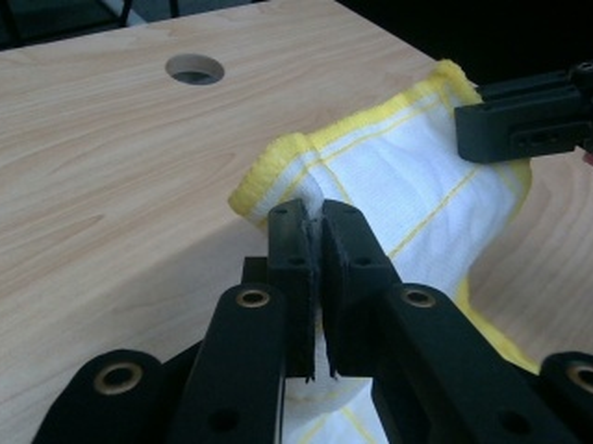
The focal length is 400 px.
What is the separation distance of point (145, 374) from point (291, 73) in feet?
1.150

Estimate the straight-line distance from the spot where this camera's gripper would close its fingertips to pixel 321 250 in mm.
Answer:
15

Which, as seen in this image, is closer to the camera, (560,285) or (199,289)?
(199,289)

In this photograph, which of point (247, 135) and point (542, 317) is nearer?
point (542, 317)

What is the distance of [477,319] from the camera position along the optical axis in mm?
237

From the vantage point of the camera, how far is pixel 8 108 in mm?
262

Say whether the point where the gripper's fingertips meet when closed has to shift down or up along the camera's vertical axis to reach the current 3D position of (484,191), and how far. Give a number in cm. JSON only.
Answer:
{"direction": "up", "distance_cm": 2.0}

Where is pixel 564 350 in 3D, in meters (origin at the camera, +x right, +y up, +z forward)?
(0.153, -0.074, 0.237)

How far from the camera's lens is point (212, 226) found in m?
0.237

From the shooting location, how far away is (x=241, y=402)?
0.051 meters

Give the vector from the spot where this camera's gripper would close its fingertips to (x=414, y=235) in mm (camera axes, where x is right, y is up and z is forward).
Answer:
(33, 3, 14)

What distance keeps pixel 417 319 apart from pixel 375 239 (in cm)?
2.5

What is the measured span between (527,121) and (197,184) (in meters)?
0.182

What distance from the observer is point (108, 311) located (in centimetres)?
19.0

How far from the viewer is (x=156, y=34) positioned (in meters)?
0.364

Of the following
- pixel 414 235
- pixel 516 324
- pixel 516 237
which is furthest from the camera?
pixel 516 237

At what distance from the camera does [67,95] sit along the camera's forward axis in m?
0.284

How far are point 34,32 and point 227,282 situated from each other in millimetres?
1584

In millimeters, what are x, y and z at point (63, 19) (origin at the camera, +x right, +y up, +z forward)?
(-858, 749, 1428)

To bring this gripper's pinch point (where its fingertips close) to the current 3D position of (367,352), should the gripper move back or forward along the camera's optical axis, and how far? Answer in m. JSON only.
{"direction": "back", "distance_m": 0.034}

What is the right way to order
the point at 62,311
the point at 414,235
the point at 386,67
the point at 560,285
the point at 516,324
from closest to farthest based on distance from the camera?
the point at 414,235 < the point at 62,311 < the point at 516,324 < the point at 560,285 < the point at 386,67

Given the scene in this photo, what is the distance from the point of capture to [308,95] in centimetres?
35.1

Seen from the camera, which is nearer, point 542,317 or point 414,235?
point 414,235

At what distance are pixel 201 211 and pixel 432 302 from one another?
191 mm

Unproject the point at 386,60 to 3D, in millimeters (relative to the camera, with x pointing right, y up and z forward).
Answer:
(93, 169, 424)

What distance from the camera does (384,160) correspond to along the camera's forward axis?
13.7 centimetres

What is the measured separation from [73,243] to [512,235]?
28.3 centimetres
